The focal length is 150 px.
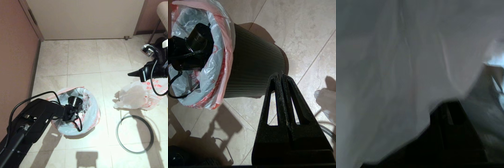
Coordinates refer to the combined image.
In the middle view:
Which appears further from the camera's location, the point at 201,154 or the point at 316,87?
the point at 201,154

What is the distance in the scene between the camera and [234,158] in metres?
0.658

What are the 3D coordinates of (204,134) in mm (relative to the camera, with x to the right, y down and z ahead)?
(-221, 238, 745)

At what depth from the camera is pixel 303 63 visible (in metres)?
0.522

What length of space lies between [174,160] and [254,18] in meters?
0.588

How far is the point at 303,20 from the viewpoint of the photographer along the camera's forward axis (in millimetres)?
523

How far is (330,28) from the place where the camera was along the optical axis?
0.481 metres

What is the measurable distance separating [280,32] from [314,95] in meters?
0.266

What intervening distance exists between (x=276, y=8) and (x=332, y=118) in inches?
17.50

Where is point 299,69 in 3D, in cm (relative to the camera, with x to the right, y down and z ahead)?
(17.3, -5.3, 52.7)

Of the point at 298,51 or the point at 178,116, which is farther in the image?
the point at 178,116

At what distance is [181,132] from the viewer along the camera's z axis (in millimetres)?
827

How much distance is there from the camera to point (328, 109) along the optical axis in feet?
1.371

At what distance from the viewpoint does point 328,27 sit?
484 millimetres

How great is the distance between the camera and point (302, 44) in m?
0.525

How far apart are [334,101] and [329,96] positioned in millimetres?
22

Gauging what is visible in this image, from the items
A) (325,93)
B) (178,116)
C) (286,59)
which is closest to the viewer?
(325,93)
